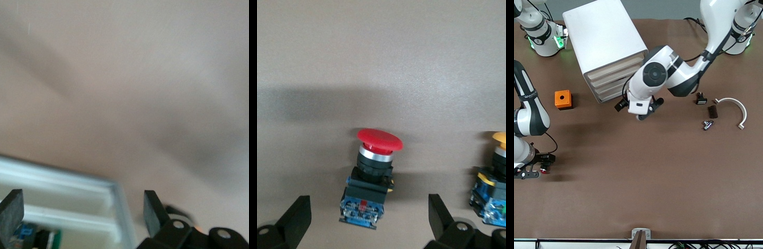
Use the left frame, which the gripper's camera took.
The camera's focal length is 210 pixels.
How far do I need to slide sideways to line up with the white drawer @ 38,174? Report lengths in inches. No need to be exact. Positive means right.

-3

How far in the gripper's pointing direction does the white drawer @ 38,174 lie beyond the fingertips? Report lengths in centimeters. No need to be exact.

18

